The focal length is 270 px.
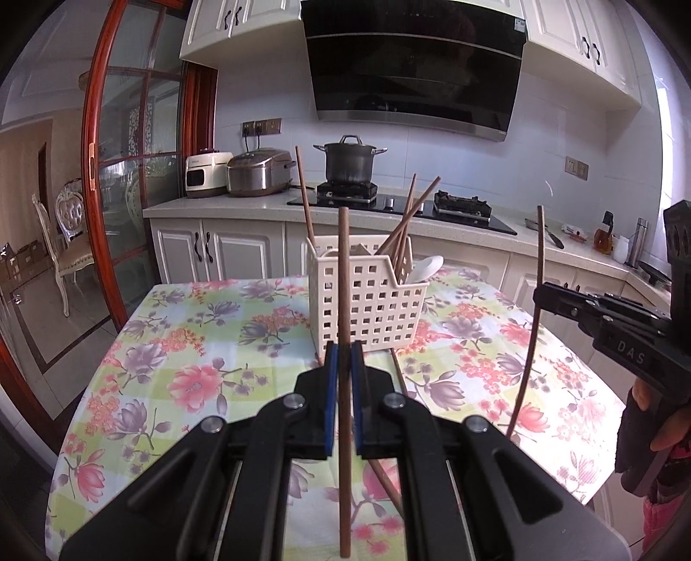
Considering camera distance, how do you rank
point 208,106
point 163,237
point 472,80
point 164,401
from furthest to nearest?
point 208,106 > point 163,237 > point 472,80 > point 164,401

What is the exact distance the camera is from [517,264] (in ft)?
2.395

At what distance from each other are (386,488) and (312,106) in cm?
150.5

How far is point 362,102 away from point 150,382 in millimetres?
1252

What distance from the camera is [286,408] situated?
7.1 cm

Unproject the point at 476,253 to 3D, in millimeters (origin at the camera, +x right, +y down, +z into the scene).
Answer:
(409, -96, 750)

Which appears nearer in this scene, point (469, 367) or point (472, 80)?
point (469, 367)

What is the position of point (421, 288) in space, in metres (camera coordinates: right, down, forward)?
(0.100, 0.005, 0.336)

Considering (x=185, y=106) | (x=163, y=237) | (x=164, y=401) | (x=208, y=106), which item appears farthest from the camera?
(x=208, y=106)

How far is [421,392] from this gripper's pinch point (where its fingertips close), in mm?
223

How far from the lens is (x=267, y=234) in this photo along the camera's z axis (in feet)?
2.943

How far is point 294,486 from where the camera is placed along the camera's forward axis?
18.9 centimetres

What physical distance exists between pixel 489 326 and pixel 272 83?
1.549 metres

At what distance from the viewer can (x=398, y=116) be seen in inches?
40.28

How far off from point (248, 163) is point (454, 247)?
2.871 ft

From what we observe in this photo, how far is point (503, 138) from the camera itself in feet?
3.089

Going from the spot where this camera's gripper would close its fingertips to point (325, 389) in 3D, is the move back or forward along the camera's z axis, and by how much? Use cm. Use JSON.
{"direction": "back", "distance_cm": 4.8}

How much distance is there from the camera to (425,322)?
0.449 meters

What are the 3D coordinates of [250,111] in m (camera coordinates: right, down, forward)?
(-0.545, -1.003, 1.238)

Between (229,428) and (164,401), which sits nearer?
(229,428)

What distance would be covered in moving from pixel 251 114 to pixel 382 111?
0.771 metres

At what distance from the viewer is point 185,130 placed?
3.932ft

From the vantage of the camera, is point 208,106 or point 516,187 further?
point 208,106

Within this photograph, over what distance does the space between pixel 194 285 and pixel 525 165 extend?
1493 millimetres

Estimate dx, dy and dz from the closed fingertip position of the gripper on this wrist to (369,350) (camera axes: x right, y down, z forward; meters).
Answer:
(0.036, 0.058, 0.234)

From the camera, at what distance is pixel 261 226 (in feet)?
2.918

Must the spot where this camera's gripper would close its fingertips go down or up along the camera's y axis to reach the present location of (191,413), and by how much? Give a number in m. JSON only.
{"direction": "down", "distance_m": 0.114}
